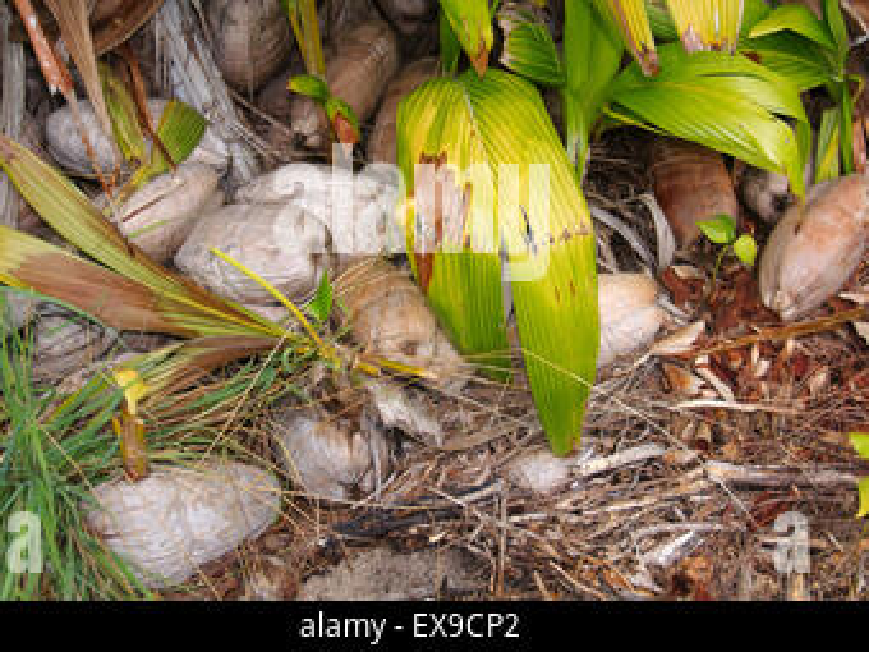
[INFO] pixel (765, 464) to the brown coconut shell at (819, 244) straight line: 0.34 meters
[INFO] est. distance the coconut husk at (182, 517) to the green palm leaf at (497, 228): 0.55 meters
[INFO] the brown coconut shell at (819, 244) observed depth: 2.12 meters
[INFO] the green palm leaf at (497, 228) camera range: 2.00 meters
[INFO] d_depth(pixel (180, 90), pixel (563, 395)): 0.44 meters
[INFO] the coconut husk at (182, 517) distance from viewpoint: 1.91 meters
